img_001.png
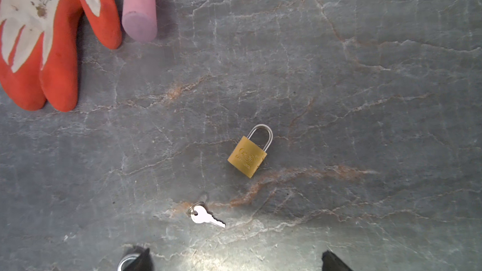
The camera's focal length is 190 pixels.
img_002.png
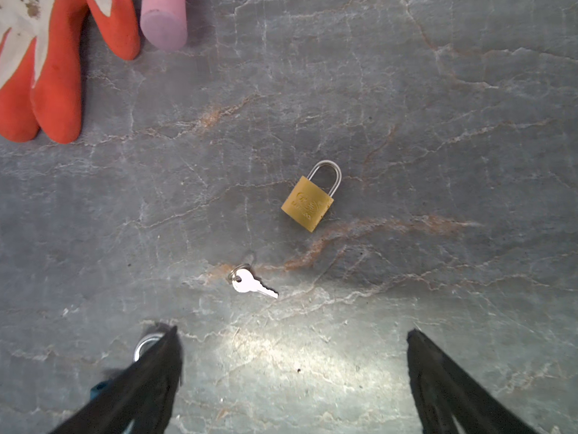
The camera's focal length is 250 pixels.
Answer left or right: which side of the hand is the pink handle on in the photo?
left
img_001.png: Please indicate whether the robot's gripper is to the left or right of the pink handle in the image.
right
